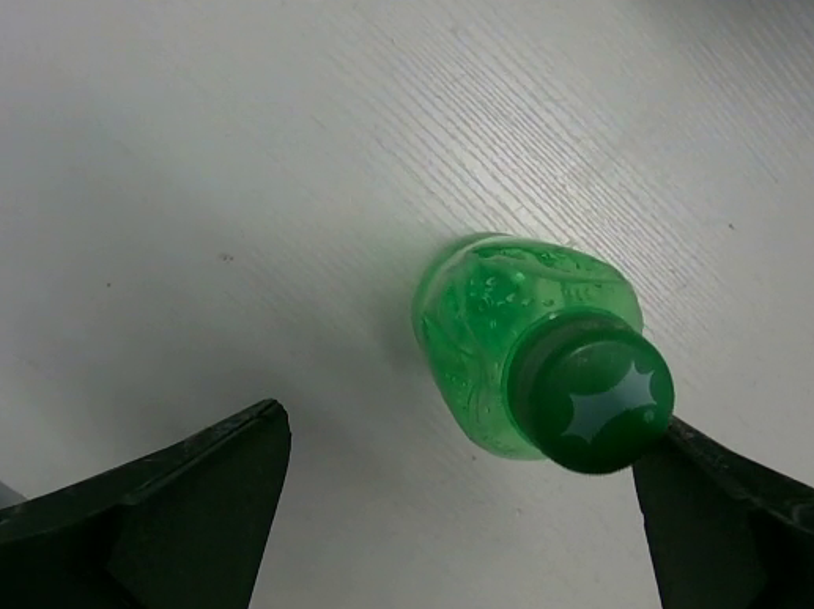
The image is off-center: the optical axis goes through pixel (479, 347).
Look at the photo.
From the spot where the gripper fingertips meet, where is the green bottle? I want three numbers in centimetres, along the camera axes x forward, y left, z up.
(-3.7, -2.1, 1.7)
